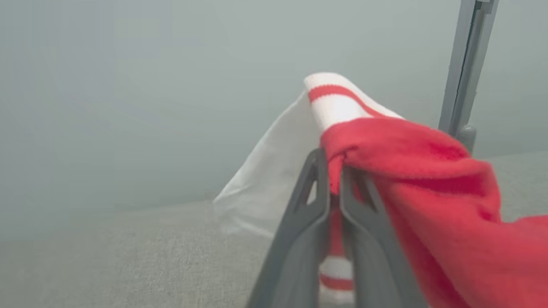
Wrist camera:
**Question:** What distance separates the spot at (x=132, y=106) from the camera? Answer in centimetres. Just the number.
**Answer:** 55.8

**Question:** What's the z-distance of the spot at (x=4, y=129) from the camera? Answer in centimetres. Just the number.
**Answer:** 55.8

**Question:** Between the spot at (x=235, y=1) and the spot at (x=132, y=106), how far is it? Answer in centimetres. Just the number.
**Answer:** 22.0

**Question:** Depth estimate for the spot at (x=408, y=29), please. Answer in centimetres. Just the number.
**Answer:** 52.5

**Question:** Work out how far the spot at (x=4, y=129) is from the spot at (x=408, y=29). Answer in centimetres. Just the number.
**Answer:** 61.8

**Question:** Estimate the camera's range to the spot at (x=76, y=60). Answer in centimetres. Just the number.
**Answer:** 51.3

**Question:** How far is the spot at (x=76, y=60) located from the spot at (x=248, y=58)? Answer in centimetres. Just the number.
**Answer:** 22.8

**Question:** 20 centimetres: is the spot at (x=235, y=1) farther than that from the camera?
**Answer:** yep

